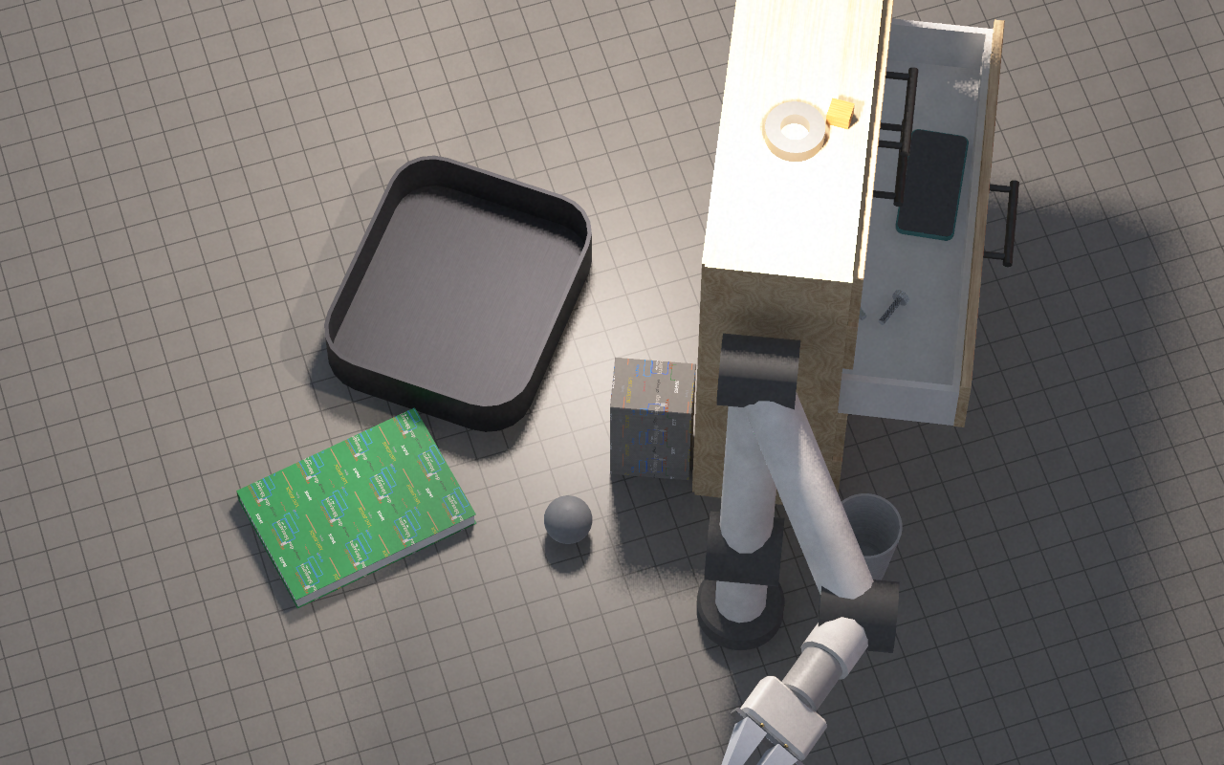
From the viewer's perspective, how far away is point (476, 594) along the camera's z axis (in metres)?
4.500

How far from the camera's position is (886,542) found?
448.4cm

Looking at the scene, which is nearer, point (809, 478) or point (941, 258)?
point (809, 478)

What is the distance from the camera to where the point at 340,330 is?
4660 millimetres

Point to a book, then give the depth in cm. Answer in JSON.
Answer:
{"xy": [356, 507], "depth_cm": 452.5}

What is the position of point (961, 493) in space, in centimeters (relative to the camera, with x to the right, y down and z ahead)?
(41.2, 13.1, 456.1)

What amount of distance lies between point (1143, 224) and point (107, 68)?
4.268 feet

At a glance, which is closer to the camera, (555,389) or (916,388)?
(916,388)

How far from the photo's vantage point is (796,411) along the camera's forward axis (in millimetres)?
4127

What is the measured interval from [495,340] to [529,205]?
0.182 metres

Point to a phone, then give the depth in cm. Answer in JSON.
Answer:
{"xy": [932, 185], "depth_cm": 448.9}

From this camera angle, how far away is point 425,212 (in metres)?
4.737

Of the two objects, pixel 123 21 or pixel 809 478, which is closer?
pixel 809 478

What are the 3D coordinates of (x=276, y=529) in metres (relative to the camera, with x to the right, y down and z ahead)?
(-0.391, 0.171, 4.512)

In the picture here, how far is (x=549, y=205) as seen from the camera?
4.698 metres

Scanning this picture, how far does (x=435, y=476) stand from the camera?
4.544 m

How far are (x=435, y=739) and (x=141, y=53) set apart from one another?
3.304ft

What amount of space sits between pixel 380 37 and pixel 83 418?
0.636 m

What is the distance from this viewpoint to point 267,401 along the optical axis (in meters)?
4.619
